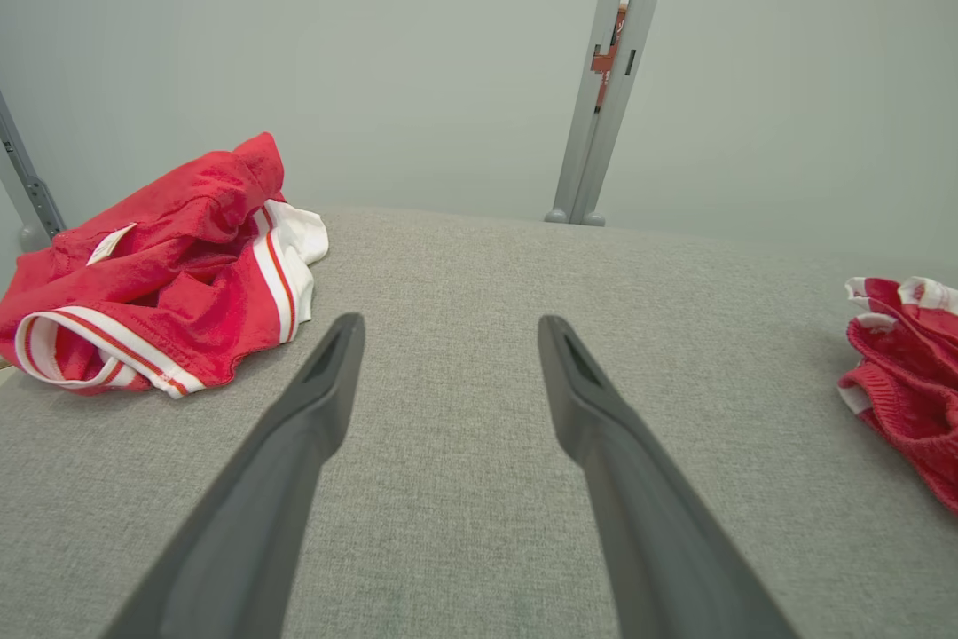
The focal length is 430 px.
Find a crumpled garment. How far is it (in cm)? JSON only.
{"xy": [167, 275], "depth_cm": 25.3}
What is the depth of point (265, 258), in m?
0.284
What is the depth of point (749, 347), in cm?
28.6
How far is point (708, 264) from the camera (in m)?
0.384
